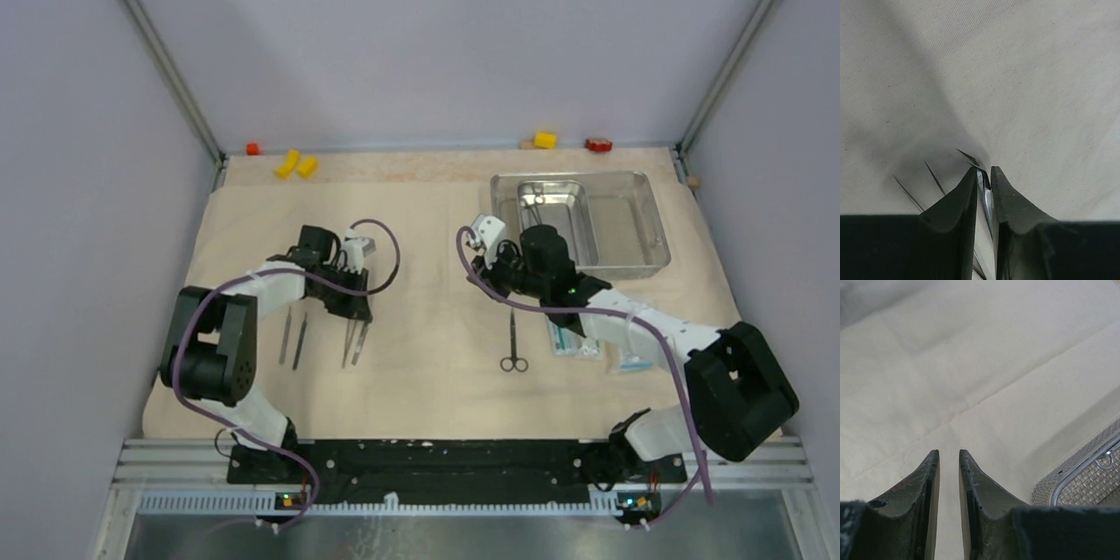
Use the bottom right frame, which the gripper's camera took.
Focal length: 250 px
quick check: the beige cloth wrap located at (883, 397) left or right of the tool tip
Left
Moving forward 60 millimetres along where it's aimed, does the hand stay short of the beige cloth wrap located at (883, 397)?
Yep
